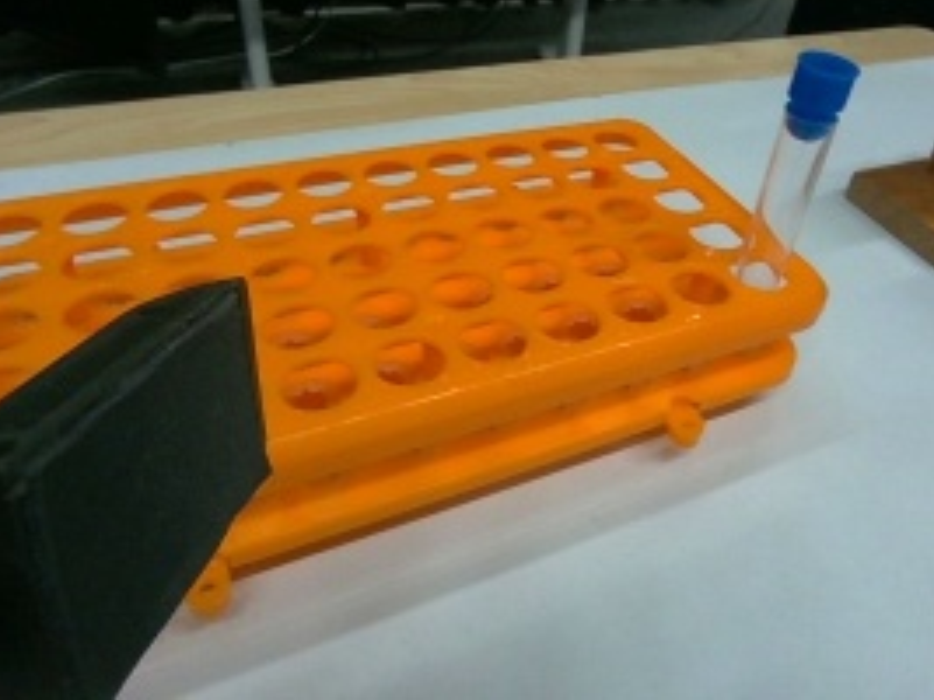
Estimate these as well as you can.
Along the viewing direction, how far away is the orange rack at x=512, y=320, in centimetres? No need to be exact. 21 cm
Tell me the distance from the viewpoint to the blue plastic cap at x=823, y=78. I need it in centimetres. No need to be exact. 19 cm
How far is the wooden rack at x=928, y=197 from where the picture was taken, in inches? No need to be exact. 14 in
